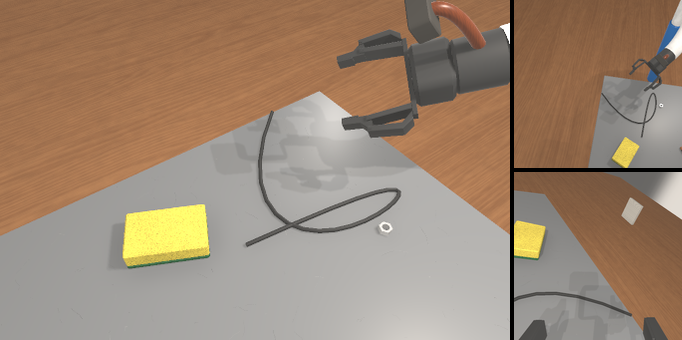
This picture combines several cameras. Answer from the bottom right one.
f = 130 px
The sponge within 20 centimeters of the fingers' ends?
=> No.
